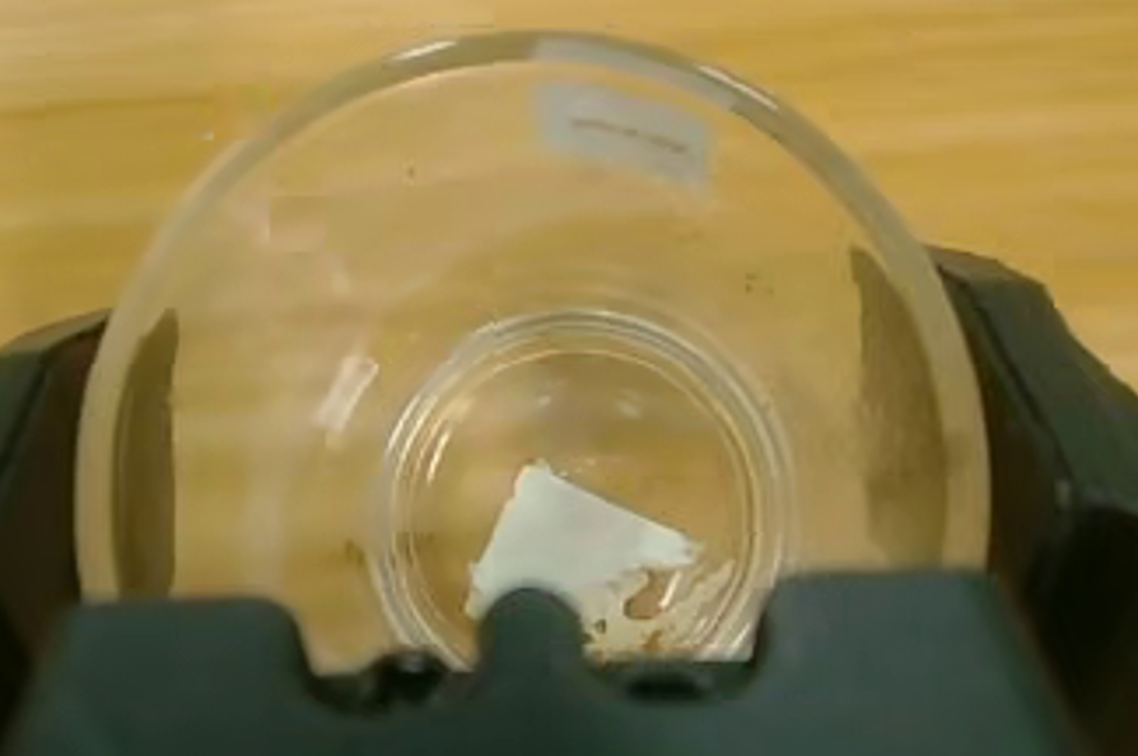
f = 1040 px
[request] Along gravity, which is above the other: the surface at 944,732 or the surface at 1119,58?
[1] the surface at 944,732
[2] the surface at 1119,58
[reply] 1
